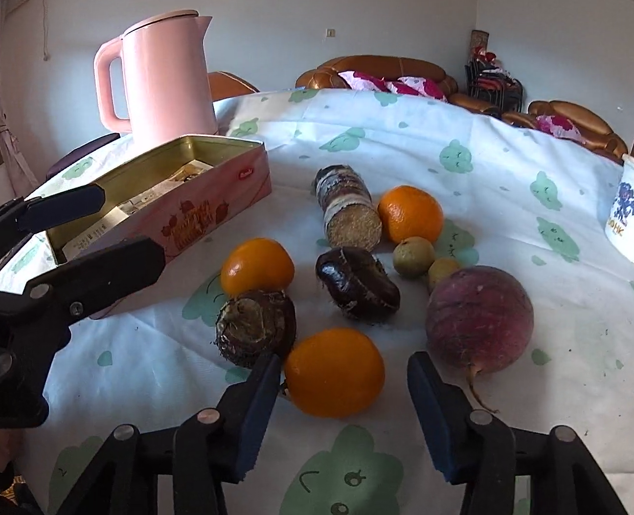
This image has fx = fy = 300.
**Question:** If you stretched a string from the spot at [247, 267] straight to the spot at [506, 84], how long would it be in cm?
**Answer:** 412.4 cm

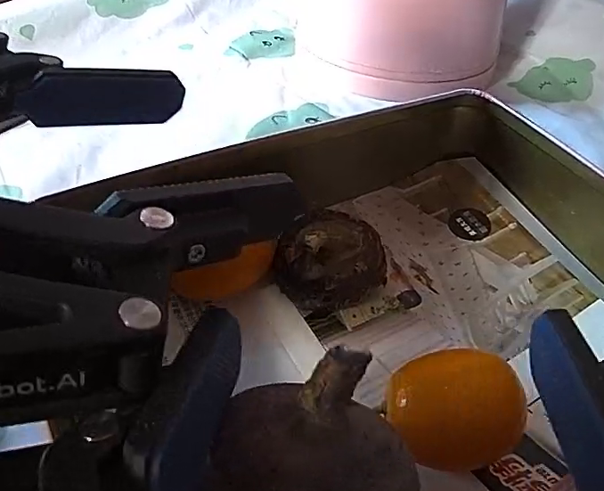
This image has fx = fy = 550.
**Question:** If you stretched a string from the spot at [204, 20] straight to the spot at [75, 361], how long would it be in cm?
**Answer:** 35.2 cm

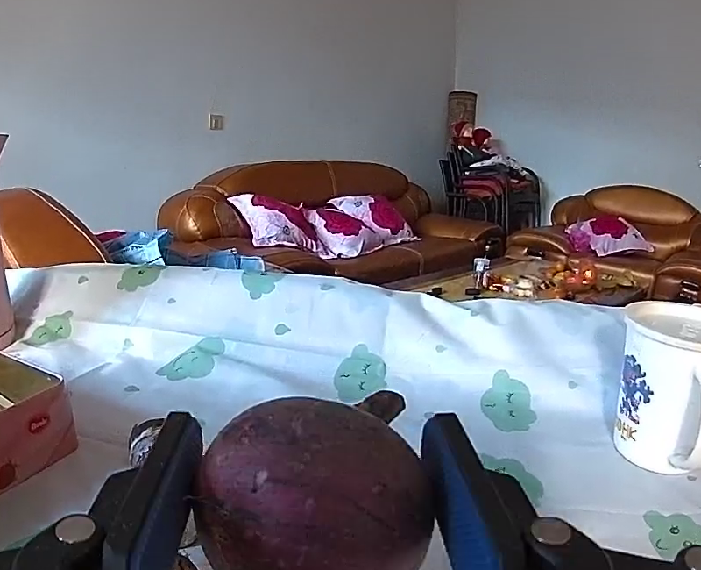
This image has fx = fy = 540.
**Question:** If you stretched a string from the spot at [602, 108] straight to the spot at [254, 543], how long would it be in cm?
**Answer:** 446.5 cm

